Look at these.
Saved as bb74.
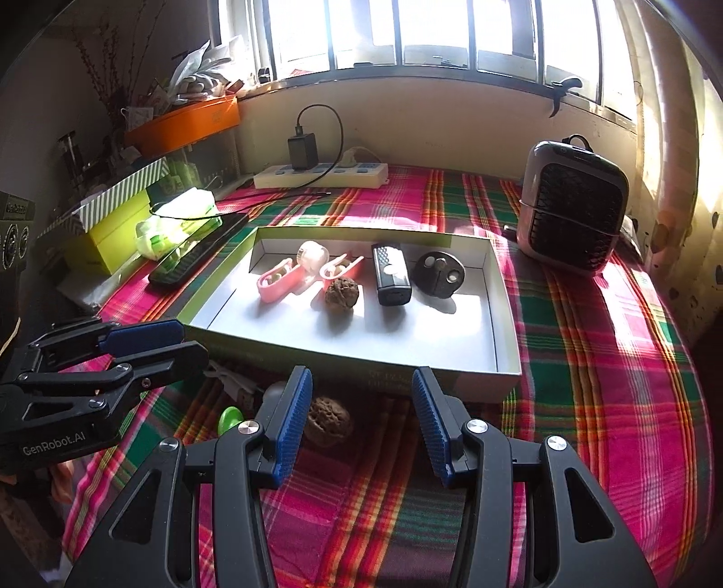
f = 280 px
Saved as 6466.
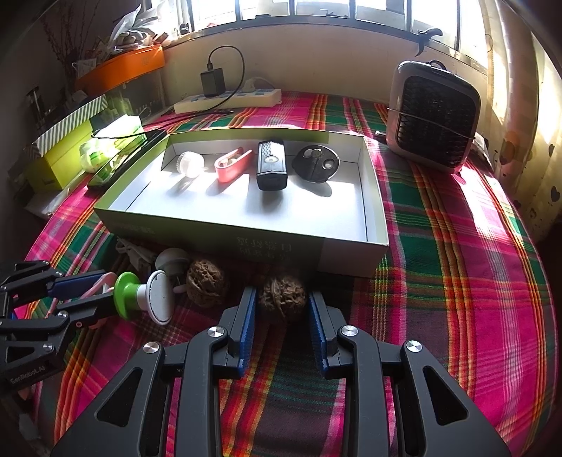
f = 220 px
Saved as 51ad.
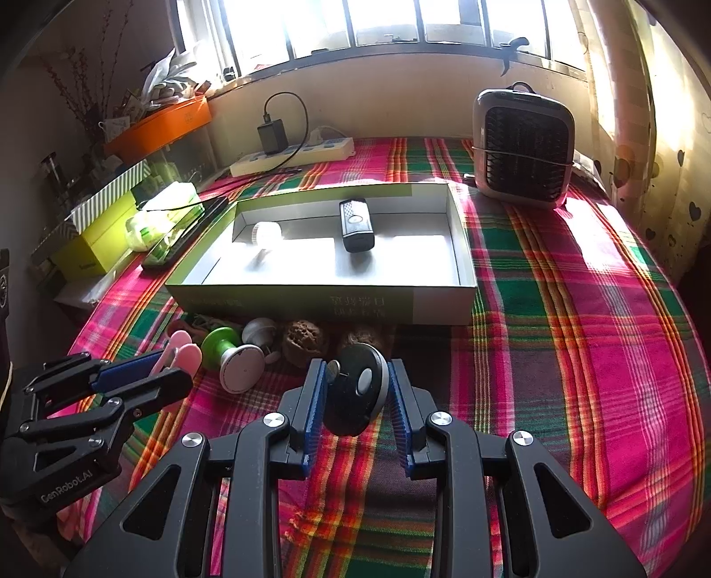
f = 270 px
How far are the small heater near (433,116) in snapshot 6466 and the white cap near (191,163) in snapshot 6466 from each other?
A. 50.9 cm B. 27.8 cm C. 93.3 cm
B
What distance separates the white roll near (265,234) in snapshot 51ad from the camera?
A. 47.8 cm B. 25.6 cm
B
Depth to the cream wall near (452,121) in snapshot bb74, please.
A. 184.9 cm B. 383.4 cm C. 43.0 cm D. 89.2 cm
C
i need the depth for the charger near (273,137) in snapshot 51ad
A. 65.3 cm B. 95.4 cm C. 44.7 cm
C
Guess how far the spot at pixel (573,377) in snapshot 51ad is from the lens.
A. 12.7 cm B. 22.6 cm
A
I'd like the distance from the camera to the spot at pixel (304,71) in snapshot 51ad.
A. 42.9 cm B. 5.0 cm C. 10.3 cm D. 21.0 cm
A
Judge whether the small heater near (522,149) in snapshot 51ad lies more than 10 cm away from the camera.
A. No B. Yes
B
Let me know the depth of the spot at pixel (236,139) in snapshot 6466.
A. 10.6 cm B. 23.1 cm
B
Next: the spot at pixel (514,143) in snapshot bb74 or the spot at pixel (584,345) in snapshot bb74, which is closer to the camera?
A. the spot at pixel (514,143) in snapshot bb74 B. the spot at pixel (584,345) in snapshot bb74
B
